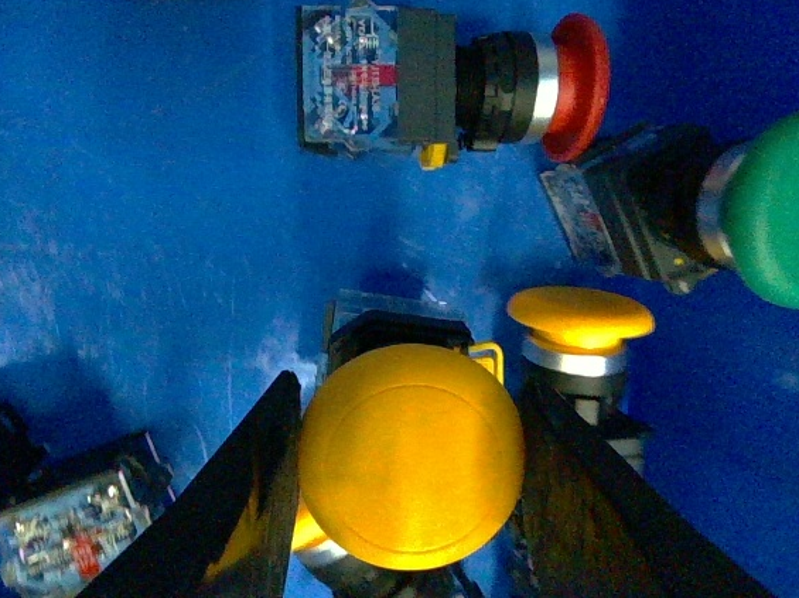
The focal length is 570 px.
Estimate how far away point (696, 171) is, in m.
0.121
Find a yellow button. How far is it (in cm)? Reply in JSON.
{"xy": [409, 462], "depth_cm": 8.5}
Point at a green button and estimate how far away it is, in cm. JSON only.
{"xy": [770, 209], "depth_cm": 10.0}
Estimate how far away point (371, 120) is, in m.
0.136
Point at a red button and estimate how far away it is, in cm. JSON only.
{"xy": [448, 77], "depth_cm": 13.6}
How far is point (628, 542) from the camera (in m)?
0.065
